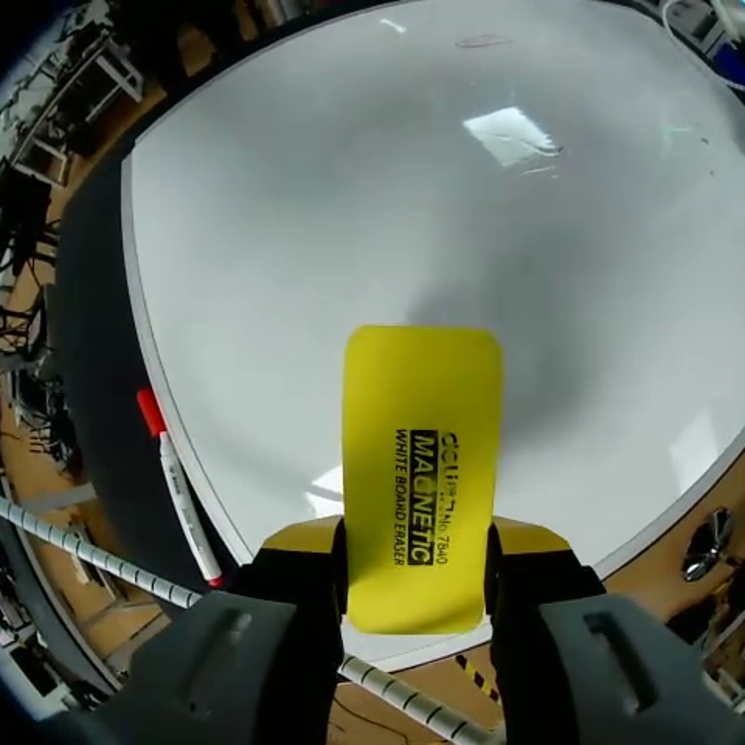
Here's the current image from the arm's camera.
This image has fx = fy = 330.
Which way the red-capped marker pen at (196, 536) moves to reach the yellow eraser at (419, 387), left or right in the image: right.
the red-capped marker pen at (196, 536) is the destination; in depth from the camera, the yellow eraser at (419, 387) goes farther
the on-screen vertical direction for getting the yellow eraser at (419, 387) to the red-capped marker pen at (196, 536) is down
